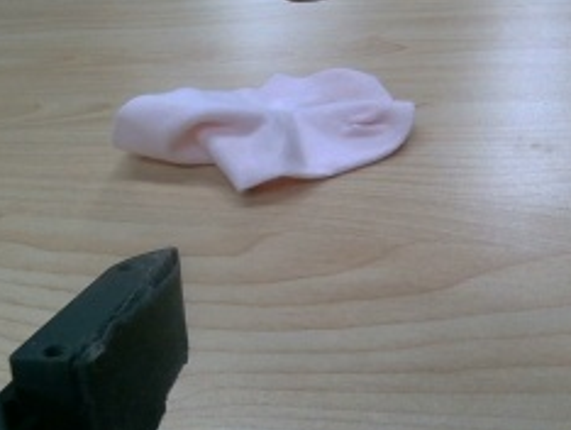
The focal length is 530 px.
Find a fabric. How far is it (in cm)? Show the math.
Position in the image: (301, 128)
Endpoints: (124, 150), (412, 113)
Size in the image = sqrt((412 - 124)^2 + (150 - 113)^2) = 290 px
Real size: about 13.2 cm
Depth = focal length * real size / size in the image = 530 * 13.2 / 290 = 24.1 cm
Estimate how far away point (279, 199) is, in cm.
22.5
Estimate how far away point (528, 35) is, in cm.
29.9
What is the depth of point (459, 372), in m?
0.157
